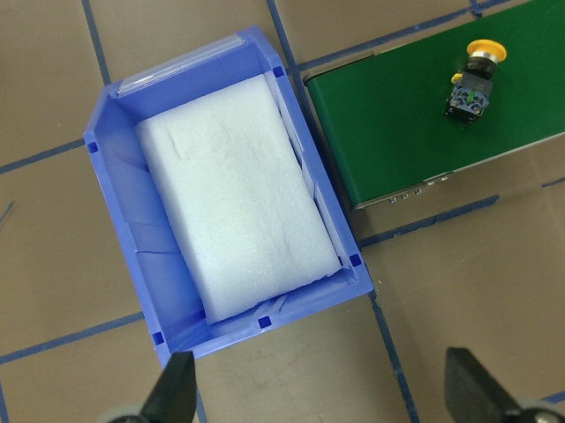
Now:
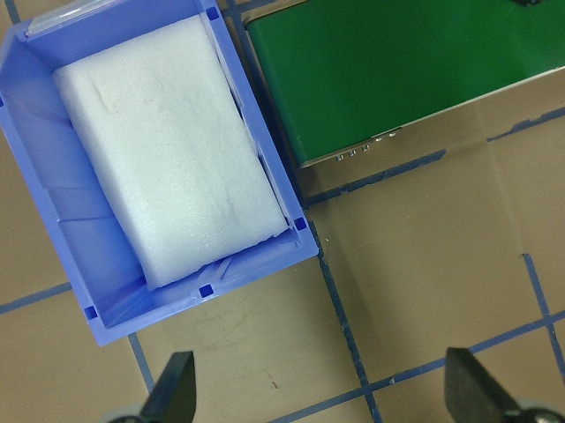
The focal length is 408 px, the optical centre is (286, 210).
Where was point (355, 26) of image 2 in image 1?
[406, 80]
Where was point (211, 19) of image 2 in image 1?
[277, 77]
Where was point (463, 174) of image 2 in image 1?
[518, 220]
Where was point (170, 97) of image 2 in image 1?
[235, 145]
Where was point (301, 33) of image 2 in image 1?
[356, 87]
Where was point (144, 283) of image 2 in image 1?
[204, 317]
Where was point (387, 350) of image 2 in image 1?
[444, 400]
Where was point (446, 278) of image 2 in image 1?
[504, 326]
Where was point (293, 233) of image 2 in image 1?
[347, 272]
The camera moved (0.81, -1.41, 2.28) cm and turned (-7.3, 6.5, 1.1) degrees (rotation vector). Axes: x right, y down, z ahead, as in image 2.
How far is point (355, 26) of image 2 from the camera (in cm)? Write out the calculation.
In image 1: (406, 80)
Lens distortion: small
Corrected for the turn = (406, 80) rotated by (7.3, -6.5, -1.1) degrees = (359, 22)
Disparity in x = 359 - 355 = 4 px, too small to triangulate
Estimated depth ≈ 40.8 cm
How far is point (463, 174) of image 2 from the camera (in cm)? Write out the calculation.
In image 1: (518, 220)
Lens distortion: small
Corrected for the turn = (518, 220) rotated by (7.3, -6.5, -1.1) degrees = (461, 165)
Disparity in y = 165 - 174 = -9 px, too small to triangulate
Estimated depth ≈ 49.1 cm
